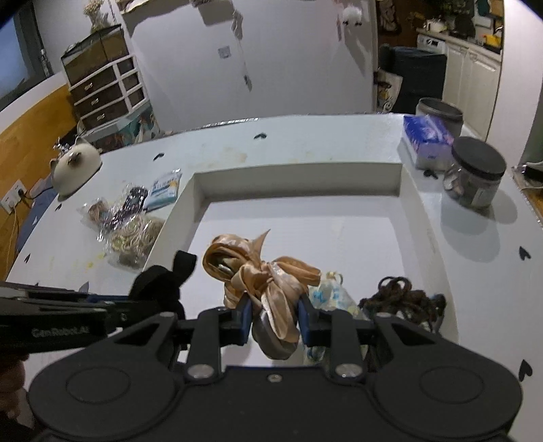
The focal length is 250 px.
Q1. I'd like to know the distance between the blue tissue pack near (425,139) and the peach satin ribbon bow near (261,272).
A1. 15.1 inches

Q2. What's nearer the camera in this picture, the black-lidded jar near (475,171) or the peach satin ribbon bow near (261,272)?
A2. the peach satin ribbon bow

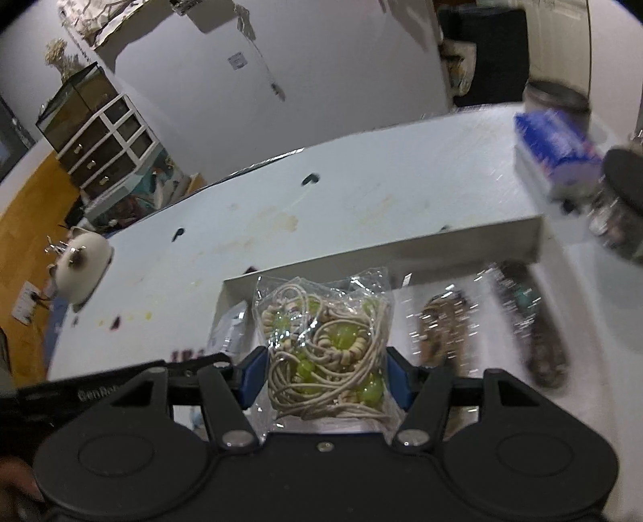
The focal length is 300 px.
Q3. I'd like to know the distance between the spot at pixel (172,284) and the spot at pixel (226,61).
A3. 34.6 inches

Q4. What's nearer the camera in this picture, the spot at pixel (172,284) or the spot at pixel (168,160)?
A4. the spot at pixel (172,284)

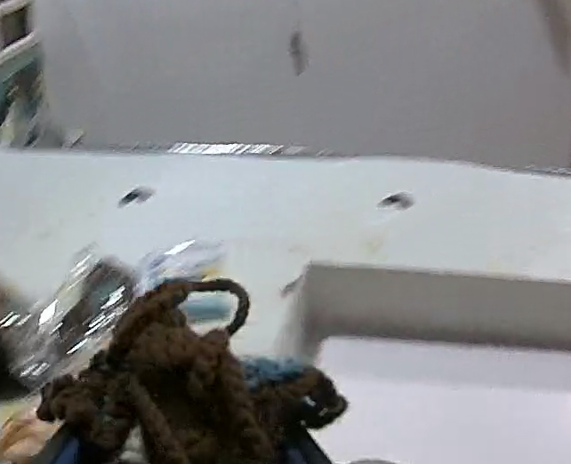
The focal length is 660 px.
Q5. I'd like to know the distance between the shallow white tray near (510,302) and the spot at pixel (454,433).
A5. 4.4 inches

Q6. What's nearer the camera in this picture, the white table near (262,212) or the shallow white tray near (510,302)?
A6. the shallow white tray

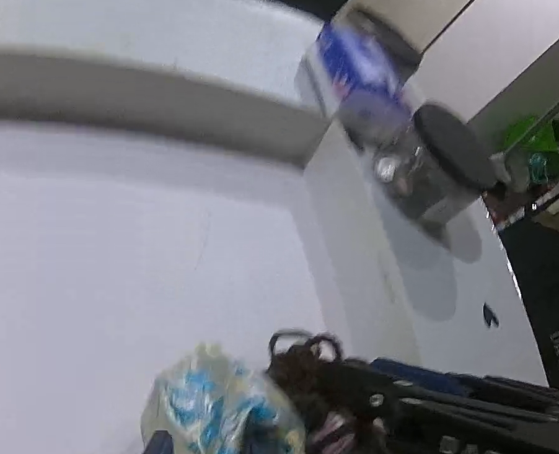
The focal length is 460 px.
Q7. I'd like to know the distance between the blue-and-cream floral fabric scrunchie near (215,410) and the white tray near (103,70).
A7. 8.9 inches

Q8. What's nearer the camera in this picture, the spot at pixel (282,266) or the brown scrunchie near (314,373)?
A8. the brown scrunchie near (314,373)

